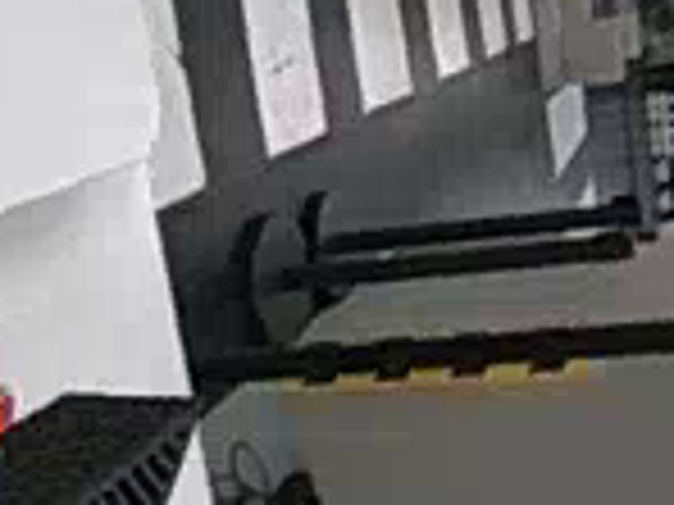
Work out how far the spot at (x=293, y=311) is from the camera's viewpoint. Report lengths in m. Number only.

2.54

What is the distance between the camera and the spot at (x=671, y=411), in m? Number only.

2.22

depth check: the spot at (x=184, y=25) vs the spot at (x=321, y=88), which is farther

spot at (x=321, y=88)

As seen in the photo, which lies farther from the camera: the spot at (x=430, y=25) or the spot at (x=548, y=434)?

spot at (x=430, y=25)

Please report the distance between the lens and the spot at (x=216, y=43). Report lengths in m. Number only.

2.34

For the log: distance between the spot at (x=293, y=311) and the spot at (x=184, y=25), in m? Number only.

0.75

